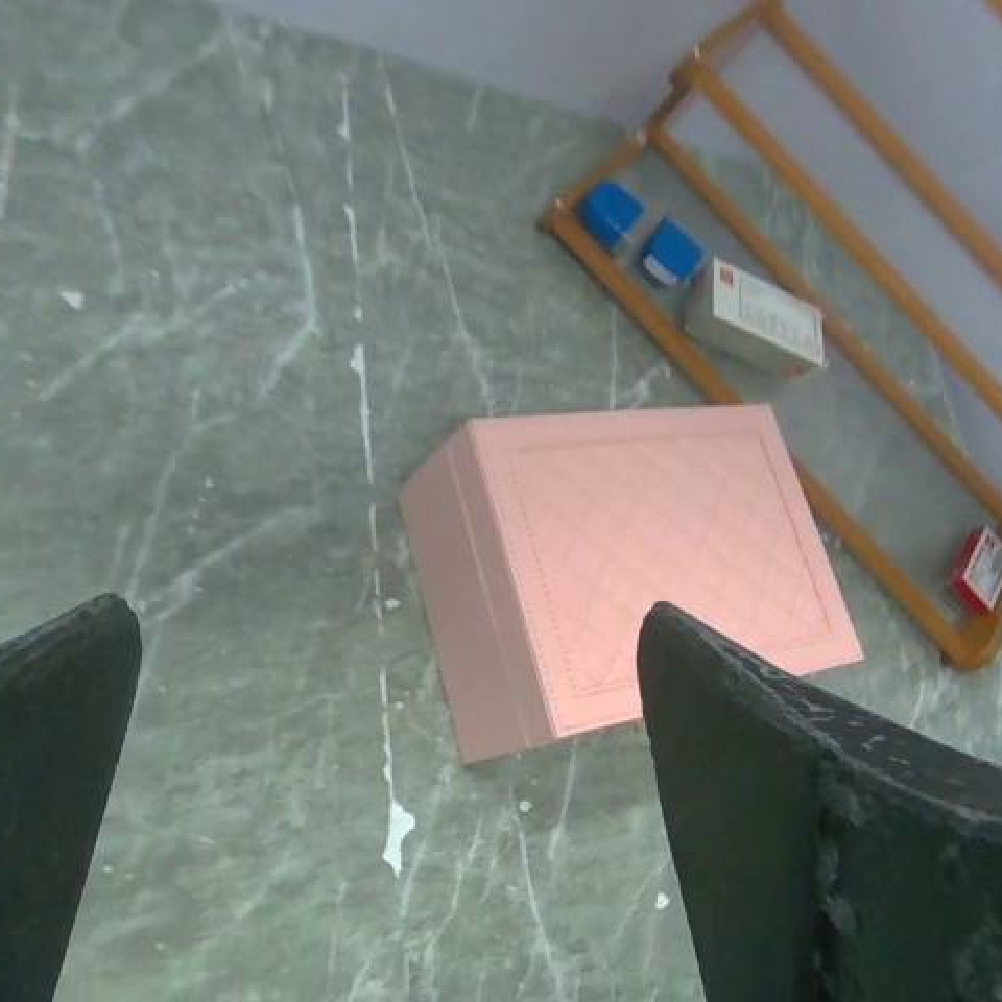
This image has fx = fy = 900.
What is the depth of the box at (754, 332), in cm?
71.5
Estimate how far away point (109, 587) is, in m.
0.477
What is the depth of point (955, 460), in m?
0.790
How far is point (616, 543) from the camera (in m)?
0.494
